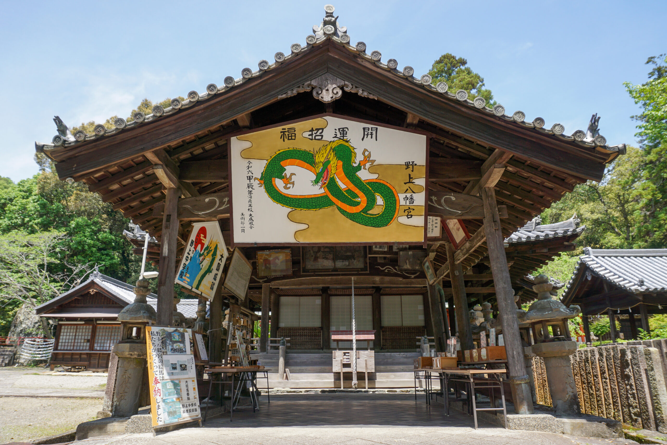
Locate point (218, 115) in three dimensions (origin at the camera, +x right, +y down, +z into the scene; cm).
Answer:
(-180, -168, 639)

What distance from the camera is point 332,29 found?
6.15m

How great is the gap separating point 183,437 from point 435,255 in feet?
30.1

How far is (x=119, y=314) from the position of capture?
623cm

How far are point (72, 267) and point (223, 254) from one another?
28261mm

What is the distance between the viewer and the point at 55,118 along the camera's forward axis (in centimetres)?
574

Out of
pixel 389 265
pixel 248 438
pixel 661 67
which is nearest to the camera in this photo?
pixel 248 438

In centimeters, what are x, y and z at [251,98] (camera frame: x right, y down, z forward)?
(-130, -196, 640)

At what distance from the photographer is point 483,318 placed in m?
9.30

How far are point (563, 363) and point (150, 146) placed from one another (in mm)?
6853

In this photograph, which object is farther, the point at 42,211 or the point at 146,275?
the point at 42,211

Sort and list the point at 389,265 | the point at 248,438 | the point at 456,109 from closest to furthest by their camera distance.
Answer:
1. the point at 248,438
2. the point at 456,109
3. the point at 389,265

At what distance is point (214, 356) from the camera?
885cm

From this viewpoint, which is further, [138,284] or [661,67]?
[661,67]

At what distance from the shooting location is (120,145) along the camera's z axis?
6148mm

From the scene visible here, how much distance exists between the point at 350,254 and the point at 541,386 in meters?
7.34

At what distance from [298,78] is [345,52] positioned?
0.82 meters

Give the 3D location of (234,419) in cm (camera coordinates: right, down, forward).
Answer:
(-164, 326, 672)

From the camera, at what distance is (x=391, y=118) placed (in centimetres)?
782

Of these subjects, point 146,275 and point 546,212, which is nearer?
point 146,275

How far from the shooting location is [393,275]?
15.6 m

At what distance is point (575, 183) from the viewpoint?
21.0 feet

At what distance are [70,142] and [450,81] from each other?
1291 inches
